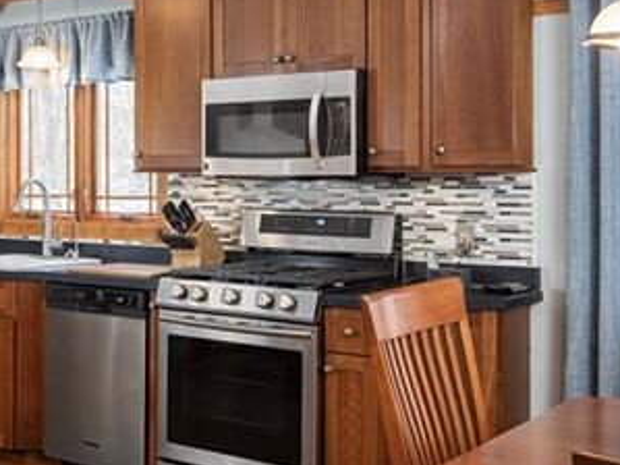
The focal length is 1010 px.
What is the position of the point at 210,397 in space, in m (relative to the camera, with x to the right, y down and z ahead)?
(-0.38, 0.62, 3.85)

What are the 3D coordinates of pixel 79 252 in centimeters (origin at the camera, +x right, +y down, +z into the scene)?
(-117, 10, 507)

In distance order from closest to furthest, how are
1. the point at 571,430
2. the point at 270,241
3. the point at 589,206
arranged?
the point at 571,430 → the point at 589,206 → the point at 270,241

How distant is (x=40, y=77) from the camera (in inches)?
191

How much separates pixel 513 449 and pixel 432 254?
201cm

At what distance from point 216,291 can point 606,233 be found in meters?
1.41

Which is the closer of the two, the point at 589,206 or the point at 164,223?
the point at 589,206

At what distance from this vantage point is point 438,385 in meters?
2.24

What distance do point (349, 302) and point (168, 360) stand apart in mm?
868

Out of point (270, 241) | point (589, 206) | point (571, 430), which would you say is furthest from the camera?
point (270, 241)

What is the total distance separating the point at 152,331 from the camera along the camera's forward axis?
4049 mm

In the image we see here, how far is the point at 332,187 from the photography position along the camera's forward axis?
14.0ft

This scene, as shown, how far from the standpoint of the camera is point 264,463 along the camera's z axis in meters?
3.71

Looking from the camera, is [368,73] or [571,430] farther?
[368,73]

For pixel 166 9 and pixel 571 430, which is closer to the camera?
pixel 571 430

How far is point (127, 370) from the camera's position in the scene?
411cm

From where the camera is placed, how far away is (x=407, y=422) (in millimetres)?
2091

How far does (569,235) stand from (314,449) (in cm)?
119

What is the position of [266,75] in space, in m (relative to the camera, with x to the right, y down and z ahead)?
(-0.18, -0.63, 4.06)

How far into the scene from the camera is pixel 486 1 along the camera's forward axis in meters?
3.73

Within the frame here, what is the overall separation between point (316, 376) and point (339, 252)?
2.36 feet

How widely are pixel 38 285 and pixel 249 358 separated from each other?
4.03 feet

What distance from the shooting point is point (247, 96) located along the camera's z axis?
408 centimetres
